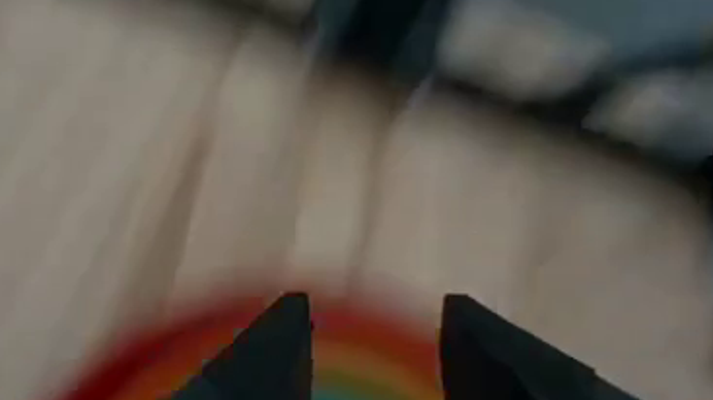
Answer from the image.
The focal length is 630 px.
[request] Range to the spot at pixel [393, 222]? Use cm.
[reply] about 44.5 centimetres
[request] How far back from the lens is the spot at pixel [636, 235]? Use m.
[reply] about 0.519 metres
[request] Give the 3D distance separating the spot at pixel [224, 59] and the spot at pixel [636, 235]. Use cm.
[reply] about 35.8 centimetres
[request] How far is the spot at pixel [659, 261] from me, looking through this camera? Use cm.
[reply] about 51.0 centimetres
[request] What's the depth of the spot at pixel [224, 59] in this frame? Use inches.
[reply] about 19.0 inches
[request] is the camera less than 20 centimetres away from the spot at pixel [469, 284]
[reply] no
